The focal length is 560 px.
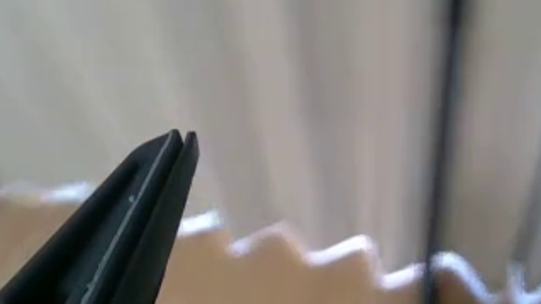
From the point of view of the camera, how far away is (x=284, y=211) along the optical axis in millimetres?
1221

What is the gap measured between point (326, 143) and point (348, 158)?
0.222 ft

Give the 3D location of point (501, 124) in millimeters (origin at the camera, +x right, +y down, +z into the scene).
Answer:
(354, -43, 814)

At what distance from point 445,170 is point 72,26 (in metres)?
0.70

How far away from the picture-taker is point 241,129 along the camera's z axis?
1070mm

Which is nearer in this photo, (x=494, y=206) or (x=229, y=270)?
(x=494, y=206)

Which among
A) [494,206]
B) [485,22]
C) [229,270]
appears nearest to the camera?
[485,22]

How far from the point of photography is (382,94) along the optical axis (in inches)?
33.65

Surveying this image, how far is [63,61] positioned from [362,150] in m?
0.57

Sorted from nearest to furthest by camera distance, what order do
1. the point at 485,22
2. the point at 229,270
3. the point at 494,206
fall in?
the point at 485,22
the point at 494,206
the point at 229,270

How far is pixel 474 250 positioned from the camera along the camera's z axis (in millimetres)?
1058

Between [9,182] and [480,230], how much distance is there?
121.3 centimetres

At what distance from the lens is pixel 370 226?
1.14m

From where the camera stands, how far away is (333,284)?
1.19 metres

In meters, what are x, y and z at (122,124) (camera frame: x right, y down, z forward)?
(-0.288, -0.053, 1.157)

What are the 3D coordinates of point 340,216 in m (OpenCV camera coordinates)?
(0.145, 0.134, 1.143)

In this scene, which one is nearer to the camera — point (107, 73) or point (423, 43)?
point (423, 43)

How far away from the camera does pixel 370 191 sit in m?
1.06

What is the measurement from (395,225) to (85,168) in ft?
2.44

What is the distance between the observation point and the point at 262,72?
92.8 centimetres

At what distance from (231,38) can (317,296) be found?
1.912 ft

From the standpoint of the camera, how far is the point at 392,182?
96.2cm

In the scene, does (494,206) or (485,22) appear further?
(494,206)
